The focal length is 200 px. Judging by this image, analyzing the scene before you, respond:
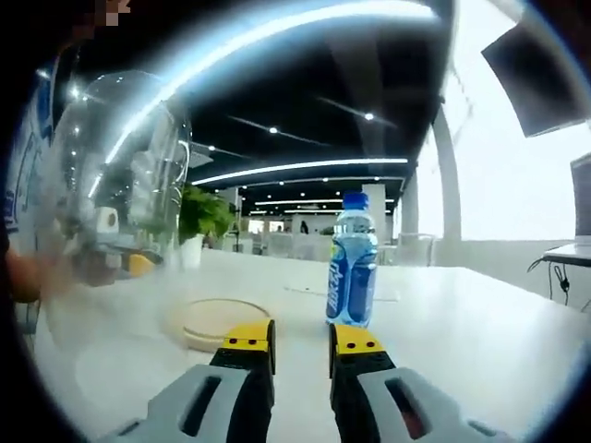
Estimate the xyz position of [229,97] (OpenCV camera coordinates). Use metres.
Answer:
(-1.089, -1.934, 2.278)

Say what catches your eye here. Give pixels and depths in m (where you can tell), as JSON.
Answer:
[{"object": "potted plant", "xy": [203, 214], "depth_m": 0.588}, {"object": "dome", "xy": [116, 185]}, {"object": "bottle", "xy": [352, 259], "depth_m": 0.248}]

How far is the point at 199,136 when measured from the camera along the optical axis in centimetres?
311.8

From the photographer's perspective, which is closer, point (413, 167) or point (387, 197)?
point (413, 167)

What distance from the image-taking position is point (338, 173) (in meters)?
4.779

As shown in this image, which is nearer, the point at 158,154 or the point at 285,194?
the point at 158,154

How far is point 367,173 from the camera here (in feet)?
15.384

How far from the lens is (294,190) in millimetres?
5157

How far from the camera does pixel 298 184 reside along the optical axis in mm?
5177

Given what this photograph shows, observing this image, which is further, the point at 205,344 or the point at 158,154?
the point at 205,344

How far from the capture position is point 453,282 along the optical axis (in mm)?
507

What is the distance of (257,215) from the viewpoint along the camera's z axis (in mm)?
5056

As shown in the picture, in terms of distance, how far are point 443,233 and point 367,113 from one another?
2130 mm

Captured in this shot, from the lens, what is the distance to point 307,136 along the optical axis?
10.884 ft

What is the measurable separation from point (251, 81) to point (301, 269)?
2555mm

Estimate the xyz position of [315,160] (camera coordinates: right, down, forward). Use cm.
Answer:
(27.4, -148.7, 413.1)

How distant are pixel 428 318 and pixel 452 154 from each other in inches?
98.27

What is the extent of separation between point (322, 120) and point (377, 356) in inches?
133.10
